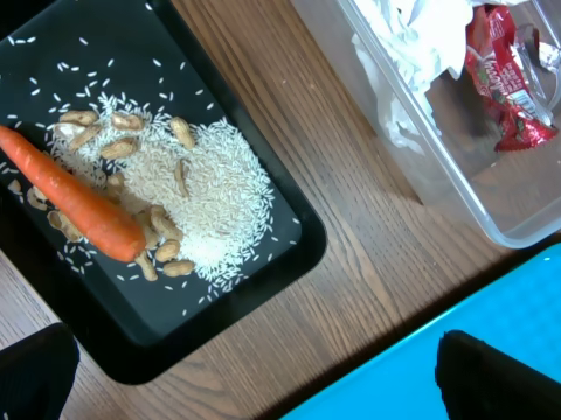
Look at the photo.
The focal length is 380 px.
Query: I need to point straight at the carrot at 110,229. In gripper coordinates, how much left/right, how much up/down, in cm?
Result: 10.2 cm to the left, then 5.4 cm down
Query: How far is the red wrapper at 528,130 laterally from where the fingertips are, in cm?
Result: 17.4 cm to the right
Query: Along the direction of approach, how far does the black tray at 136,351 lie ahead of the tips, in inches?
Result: 6.0 in
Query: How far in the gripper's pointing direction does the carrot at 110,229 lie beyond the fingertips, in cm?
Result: 15.9 cm
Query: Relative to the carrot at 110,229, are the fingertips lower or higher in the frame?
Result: Lower
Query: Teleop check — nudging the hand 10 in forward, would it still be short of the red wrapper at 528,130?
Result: No
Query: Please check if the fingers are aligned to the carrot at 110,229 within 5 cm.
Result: No
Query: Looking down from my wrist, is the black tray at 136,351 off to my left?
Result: Yes
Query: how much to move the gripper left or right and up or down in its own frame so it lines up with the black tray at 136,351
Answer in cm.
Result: 9.8 cm to the left, then 16.3 cm down
